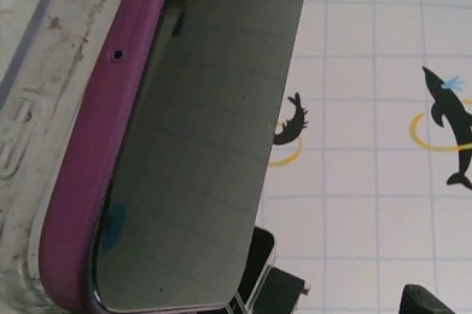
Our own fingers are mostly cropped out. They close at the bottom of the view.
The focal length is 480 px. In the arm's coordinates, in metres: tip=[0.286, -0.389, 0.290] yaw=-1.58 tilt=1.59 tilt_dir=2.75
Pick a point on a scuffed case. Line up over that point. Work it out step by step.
Scuffed case: at (35, 111)
Going straight down, the gripper lands: left of the picture
Error right in the picture ≈ 0.050 m
Error up in the picture ≈ -0.006 m
Picture right, in the arm's axes = (cos(yaw), sin(yaw)) = (cos(-1.58), sin(-1.58)) = (-0.009, -1.000)
Picture up, in the arm's axes = (-sin(yaw), cos(yaw)) = (1.000, -0.009)
Move = error right × picture right + error up × picture up = 0.050 × (-0.009, -1.000) + (-0.006) × (1.000, -0.009) = (-0.006, -0.050) m
Target = tip + move = (0.286, -0.389) + (-0.006, -0.050) = (0.280, -0.439) m
Distance to move = √((-0.006)² + (-0.050)²) = 0.050 m
Lined up before moving (within 0.02 m)? 0.050 ≥ 0.02, so no
